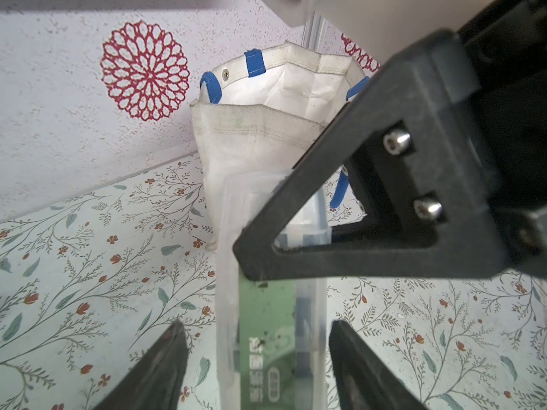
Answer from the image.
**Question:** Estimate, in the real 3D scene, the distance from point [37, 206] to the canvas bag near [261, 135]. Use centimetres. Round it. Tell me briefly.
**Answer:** Just about 47cm.

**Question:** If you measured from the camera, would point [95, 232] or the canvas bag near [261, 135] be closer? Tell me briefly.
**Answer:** The canvas bag near [261, 135].

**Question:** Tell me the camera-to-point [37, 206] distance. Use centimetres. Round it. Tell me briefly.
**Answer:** 41cm or so.

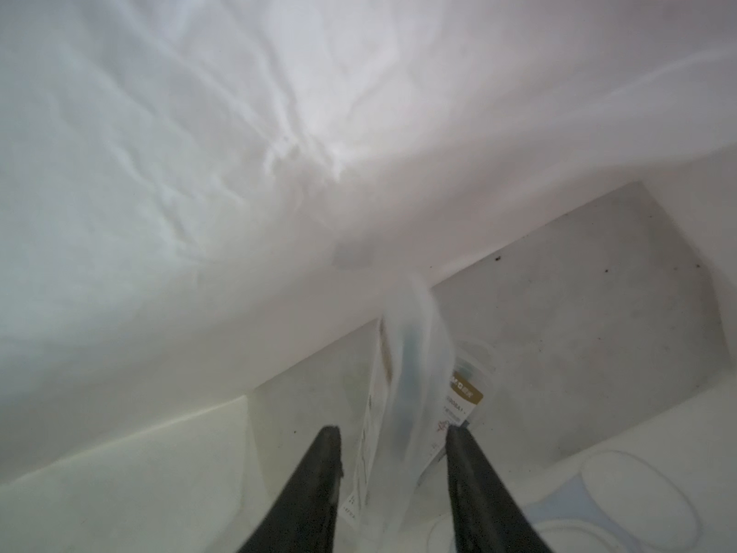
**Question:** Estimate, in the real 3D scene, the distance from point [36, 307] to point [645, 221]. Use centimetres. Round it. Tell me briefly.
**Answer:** Just about 25cm.

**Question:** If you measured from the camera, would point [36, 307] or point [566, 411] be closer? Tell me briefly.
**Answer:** Point [36, 307].

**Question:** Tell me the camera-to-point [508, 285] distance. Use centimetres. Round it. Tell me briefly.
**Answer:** 19cm or so.

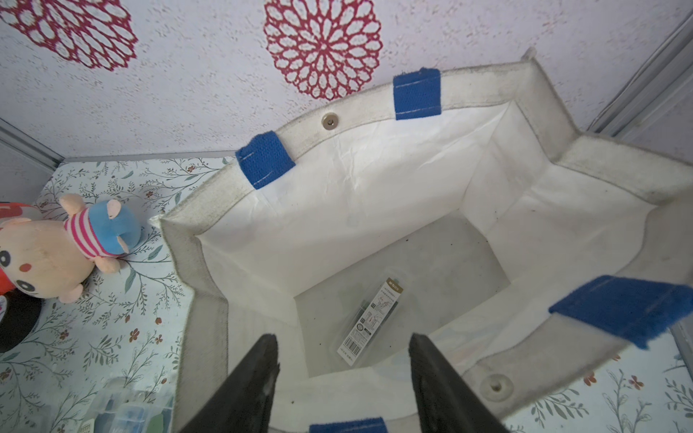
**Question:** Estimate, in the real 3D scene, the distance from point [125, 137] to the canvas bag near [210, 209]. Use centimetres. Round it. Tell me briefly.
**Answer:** Just about 56cm.

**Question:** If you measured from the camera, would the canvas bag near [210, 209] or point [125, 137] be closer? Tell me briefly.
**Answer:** The canvas bag near [210, 209].

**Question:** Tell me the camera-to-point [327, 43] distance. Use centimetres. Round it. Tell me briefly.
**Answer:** 35cm or so.

